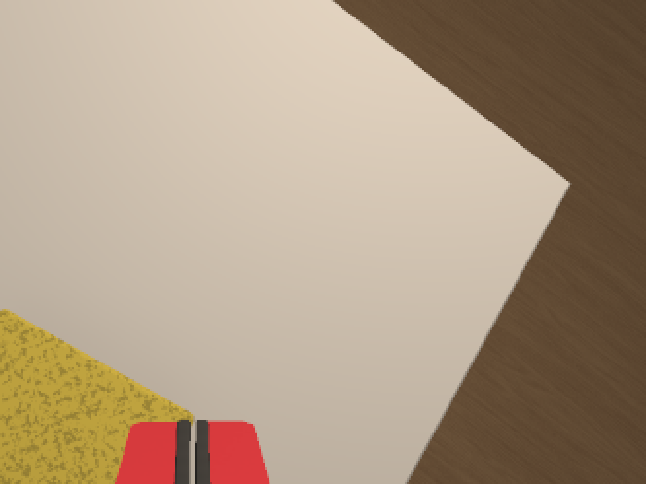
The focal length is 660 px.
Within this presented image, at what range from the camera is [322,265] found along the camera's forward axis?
1.174 ft

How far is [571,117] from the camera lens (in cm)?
166.8

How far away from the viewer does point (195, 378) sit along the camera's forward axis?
319 millimetres

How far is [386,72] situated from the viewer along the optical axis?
40.4cm

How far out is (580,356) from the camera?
150.3 cm

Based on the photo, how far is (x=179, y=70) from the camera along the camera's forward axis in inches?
14.04

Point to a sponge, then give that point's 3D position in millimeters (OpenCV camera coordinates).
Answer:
[41,422], at (-117, 76, 262)

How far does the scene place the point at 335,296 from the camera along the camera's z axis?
356 millimetres
